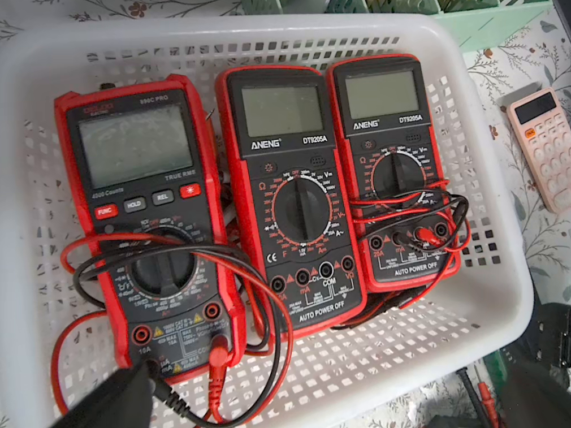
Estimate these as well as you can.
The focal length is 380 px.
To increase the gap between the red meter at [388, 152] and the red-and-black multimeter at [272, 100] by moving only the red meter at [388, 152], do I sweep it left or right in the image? Right
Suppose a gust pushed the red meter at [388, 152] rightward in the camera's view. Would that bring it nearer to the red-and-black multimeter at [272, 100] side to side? No
